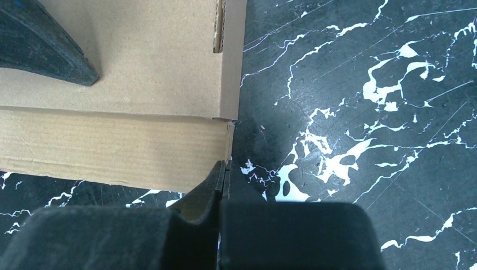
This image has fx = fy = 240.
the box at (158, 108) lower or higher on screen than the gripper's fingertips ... Higher.
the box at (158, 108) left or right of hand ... Left.
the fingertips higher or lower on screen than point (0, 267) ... Higher.
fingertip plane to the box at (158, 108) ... 6 mm.
